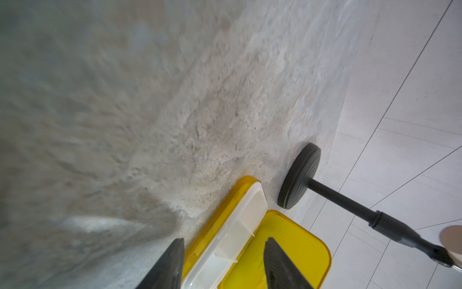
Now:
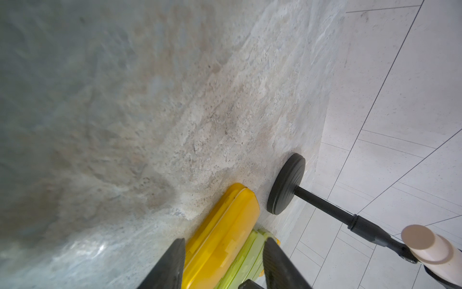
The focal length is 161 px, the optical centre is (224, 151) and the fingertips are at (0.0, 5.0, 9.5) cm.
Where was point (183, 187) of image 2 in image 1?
[184, 179]
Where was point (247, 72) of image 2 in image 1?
[264, 36]
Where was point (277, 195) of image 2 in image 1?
[289, 189]
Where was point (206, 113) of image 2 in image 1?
[212, 85]
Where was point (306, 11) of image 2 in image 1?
out of view
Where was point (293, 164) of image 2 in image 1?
[309, 155]
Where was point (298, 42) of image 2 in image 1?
[325, 3]
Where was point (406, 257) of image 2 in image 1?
[438, 260]
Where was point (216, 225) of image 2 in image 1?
[225, 223]
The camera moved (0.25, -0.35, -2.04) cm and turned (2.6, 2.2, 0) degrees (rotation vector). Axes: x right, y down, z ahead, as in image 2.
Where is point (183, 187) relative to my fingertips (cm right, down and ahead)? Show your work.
Match in image 1: (184, 179)
Lens distortion: small
With the camera's turn undone = (184, 179) rotated by (-2.6, -2.2, 0) degrees = (177, 187)
Shift in x = 177 − 183 = -6 px, too small to triangulate
Depth ≈ 10.5 cm
Right of the camera ≈ -2.7 cm
Down from the camera ≈ 2.1 cm
From the fingertips = (right, down, depth) − fingertips = (-2.7, 2.1, 10.5) − (0.0, 5.0, 9.5) = (-2.7, -2.9, 1.0) cm
Is that point where the fingertips would close? no
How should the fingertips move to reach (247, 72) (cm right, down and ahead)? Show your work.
Match in image 1: (264, 36)
Lens distortion: small
With the camera's turn undone = (264, 36) rotated by (-2.6, -2.2, 0) degrees = (256, 48)
Shift in y = 48 − 72 = -24 px
Pixels from centre = 48 − 151 = -103 px
Depth = (focal length × move down − pixels from centre × move ahead) / shift = (161 × (-0.35) − (-103) × (-2.04)) / (-24) = (-56.35 − 210.12) / (-24) = -266.47 / (-24) = 11.1 cm
Right of the camera ≈ 1.6 cm
Down from the camera ≈ -5.1 cm
From the fingertips = (right, down, depth) − fingertips = (1.6, -5.1, 11.1) − (0.0, 5.0, 9.5) = (1.6, -10.1, 1.6) cm
Is that point where the fingertips would close? no
